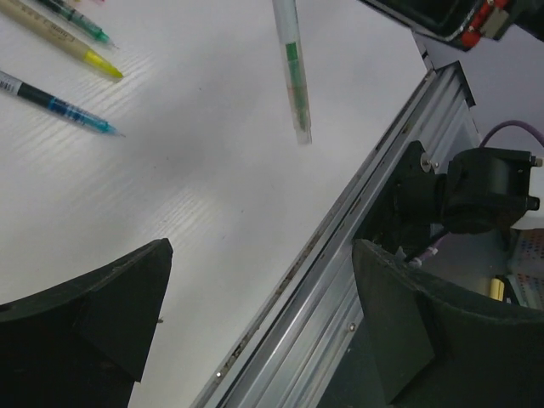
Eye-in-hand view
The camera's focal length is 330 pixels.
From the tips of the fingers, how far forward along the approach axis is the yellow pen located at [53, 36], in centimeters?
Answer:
Something like 13.4 centimeters.
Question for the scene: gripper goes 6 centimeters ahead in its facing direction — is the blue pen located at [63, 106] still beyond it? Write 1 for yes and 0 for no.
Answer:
1
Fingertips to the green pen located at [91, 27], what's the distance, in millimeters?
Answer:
Looks like 195 millimeters.
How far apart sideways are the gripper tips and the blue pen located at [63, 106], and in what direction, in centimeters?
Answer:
About 12.8 centimeters left, I think.
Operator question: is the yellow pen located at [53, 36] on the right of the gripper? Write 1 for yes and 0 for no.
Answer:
0
